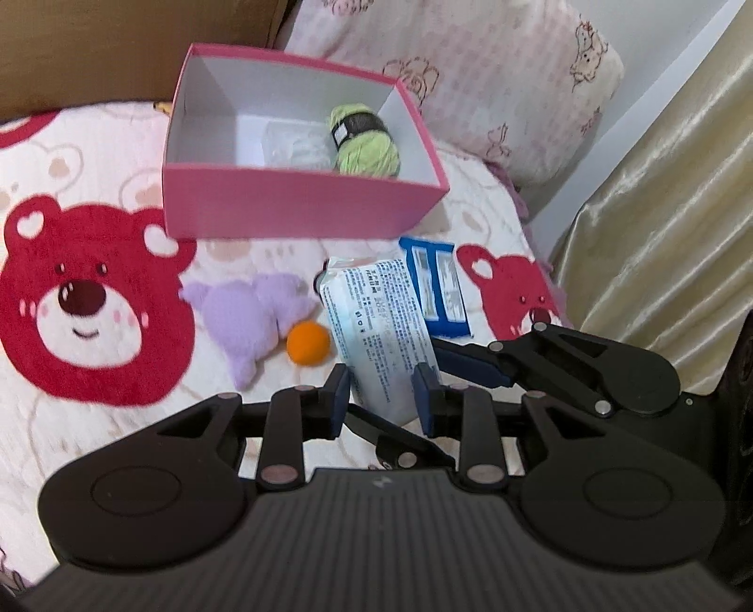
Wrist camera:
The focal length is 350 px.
In a depth map coloured red for near and blue for far, would the orange egg-shaped sponge be bluer than the white packet at column 377, row 324? Answer: yes
A helper must lay a rope straight from the camera to one object. Which requires the shortest rope, the blue packet at column 432, row 270 or the soft purple plush toy? Answer: the soft purple plush toy
If the gripper always grabs whichever remaining object is closest to the camera, would it grab the white packet at column 377, row 324 earlier than the orange egg-shaped sponge? Answer: yes
A mislabeled point sits on the blue packet at column 432, row 270 although it was supposed to mark the orange egg-shaped sponge. Is the mistake an offset to the left or right? Answer: right
Which direction, right or left, must x grow across the image so that the white packet at column 377, row 324 gets a larger x than the soft purple plush toy? Answer: right
Tap the soft purple plush toy on its right side, camera view. Does the soft purple plush toy end up farther or closer, relative to the white packet at column 377, row 324? Answer: farther
